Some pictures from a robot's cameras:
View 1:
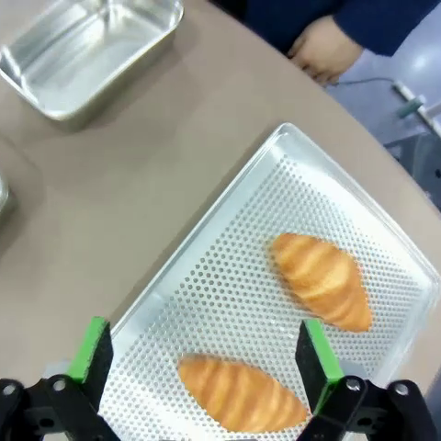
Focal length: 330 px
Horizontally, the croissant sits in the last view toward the right.
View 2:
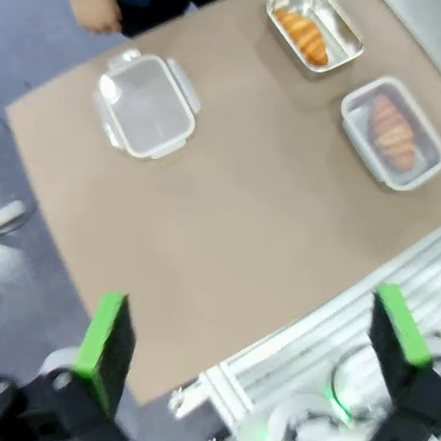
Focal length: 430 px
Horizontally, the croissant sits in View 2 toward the right.
